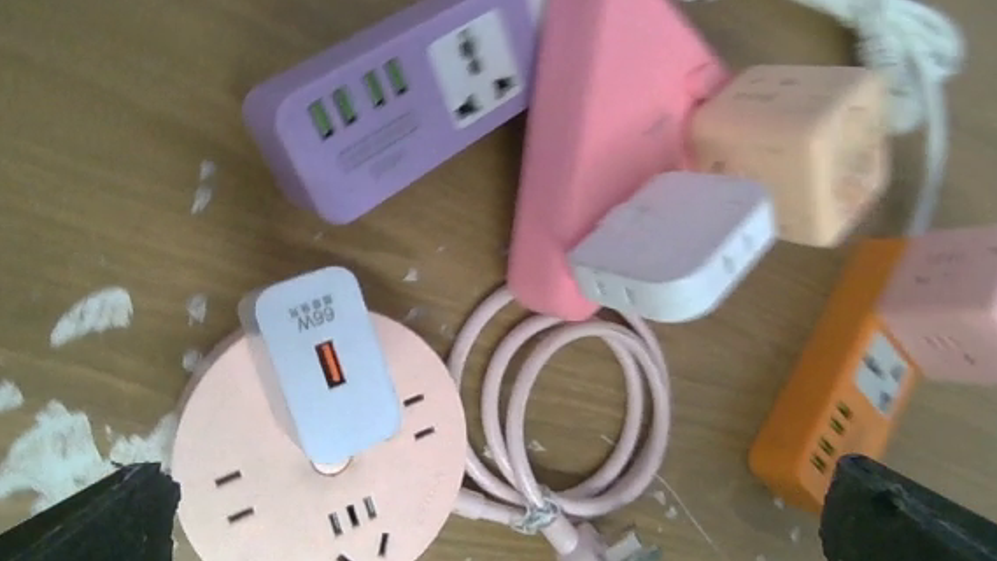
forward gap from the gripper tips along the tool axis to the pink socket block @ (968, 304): 8 inches.
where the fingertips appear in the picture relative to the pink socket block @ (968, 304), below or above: Below.
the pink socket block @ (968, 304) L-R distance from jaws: 9 inches right.
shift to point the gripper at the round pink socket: 3 inches left; 4 inches down.
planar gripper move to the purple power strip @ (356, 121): 2 inches left; 1 inch up.
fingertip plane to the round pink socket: 4 inches.
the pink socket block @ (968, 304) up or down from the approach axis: The gripper should go down.
